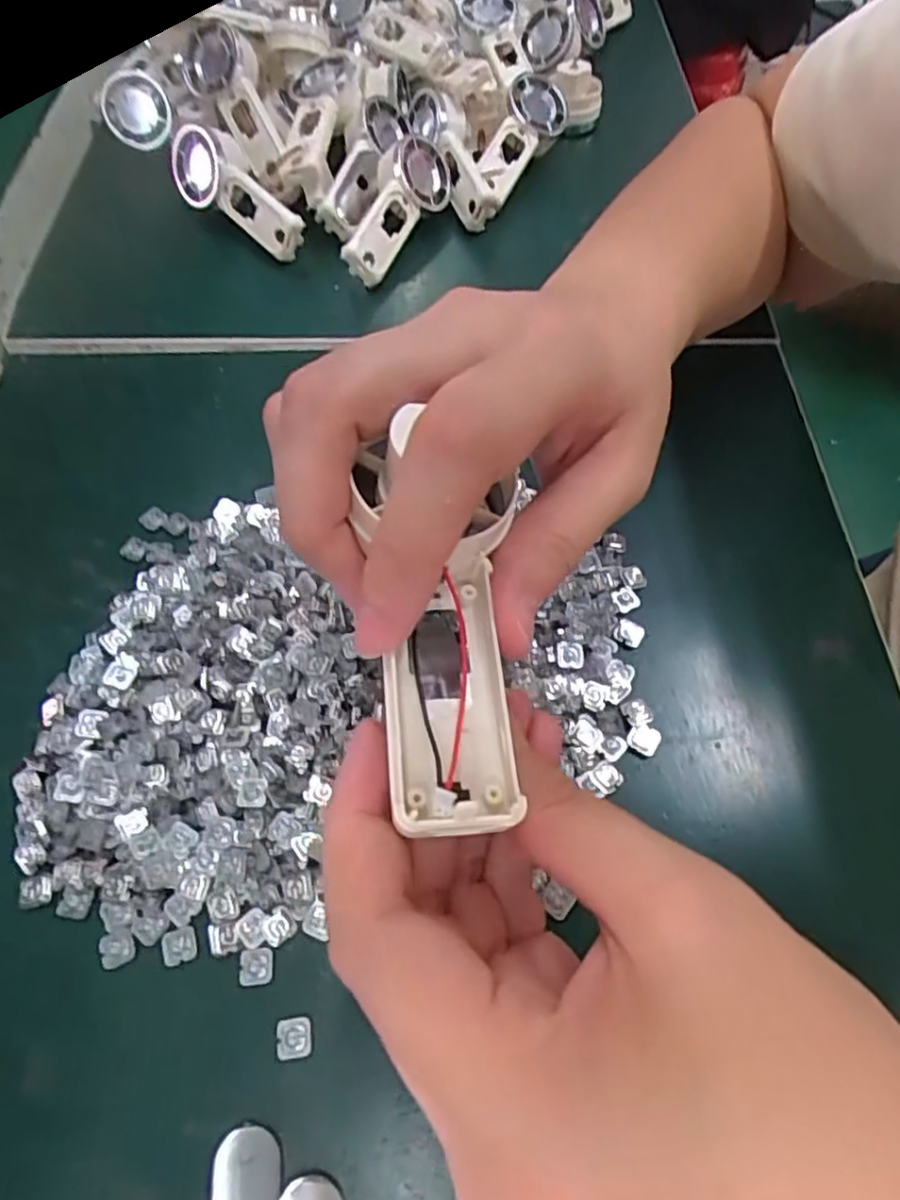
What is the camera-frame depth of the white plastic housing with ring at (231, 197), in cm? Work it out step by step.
Edges: (173, 138), (293, 260)
Real size across the view: about 10.0 cm
Apparent size = sqrt((293 - 173)^2 + (260 - 138)^2) = 171 px
Focal length: about 690 px
Distance from the camera = focal length * real size / apparent size = 690 * 10.0 / 171 = 40.4 cm
